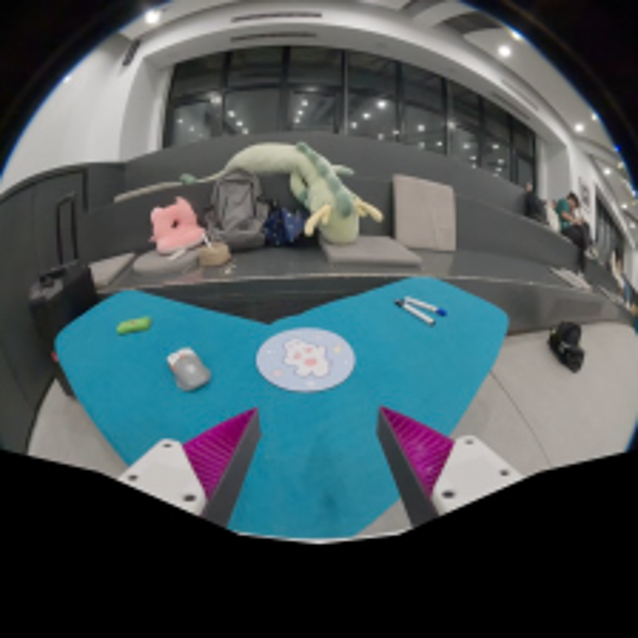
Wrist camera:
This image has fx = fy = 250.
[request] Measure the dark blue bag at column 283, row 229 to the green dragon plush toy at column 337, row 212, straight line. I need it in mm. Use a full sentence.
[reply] From the dark blue bag at column 283, row 229 to the green dragon plush toy at column 337, row 212 it is 307 mm.
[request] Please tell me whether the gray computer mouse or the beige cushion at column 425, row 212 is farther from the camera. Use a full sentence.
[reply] From the camera's viewpoint, the farther of the gray computer mouse and the beige cushion at column 425, row 212 is the beige cushion.
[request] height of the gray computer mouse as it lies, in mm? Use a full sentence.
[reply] As it sits, the gray computer mouse is 39 mm tall.
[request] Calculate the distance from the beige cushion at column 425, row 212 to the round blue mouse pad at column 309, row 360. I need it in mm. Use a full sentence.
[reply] The segment joining the beige cushion at column 425, row 212 and the round blue mouse pad at column 309, row 360 has a length of 1341 mm.
